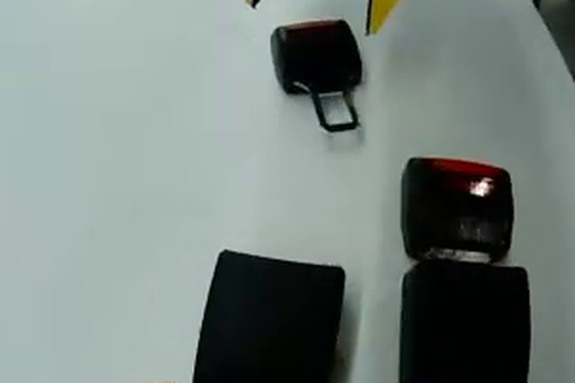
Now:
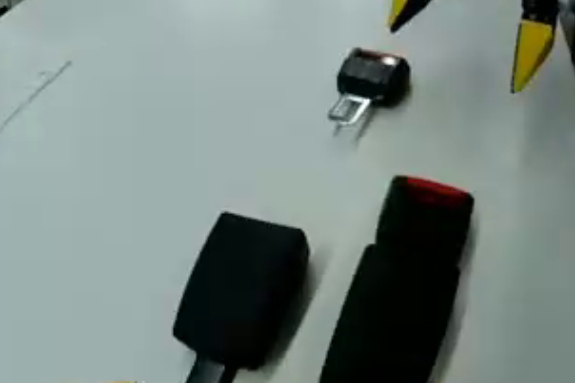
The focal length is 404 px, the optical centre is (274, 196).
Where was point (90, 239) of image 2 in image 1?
[27, 318]
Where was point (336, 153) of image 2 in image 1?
[318, 143]
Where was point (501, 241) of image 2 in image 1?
[531, 222]
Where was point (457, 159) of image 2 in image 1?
[460, 130]
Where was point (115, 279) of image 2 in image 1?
[78, 371]
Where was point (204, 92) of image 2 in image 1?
[124, 84]
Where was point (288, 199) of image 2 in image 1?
[276, 216]
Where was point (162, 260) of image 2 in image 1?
[133, 334]
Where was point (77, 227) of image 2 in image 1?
[5, 304]
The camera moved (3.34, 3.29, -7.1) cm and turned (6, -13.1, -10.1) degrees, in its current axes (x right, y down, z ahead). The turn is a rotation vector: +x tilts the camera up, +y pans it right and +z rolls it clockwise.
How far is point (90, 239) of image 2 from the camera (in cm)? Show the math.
Match in image 1: (27, 318)
Lens distortion: too large to triangulate
Estimated depth ≈ 26.7 cm
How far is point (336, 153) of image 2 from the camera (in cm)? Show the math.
Match in image 1: (318, 143)
Lens distortion: small
With the camera's turn undone = (318, 143) rotated by (-6, 13.1, 10.1) degrees = (420, 201)
Disparity in x = 420 - 336 = 84 px
Pixels from centre = 420 - 274 = 146 px
Depth = (focal length * move right - pixels from centre * move ahead) / disparity = (404 * 3.34 - 146 * (-7.1)) / 84 = (1349.36 - (-1036.6)) / 84 = 2385.96 / 84 = 28.4 cm
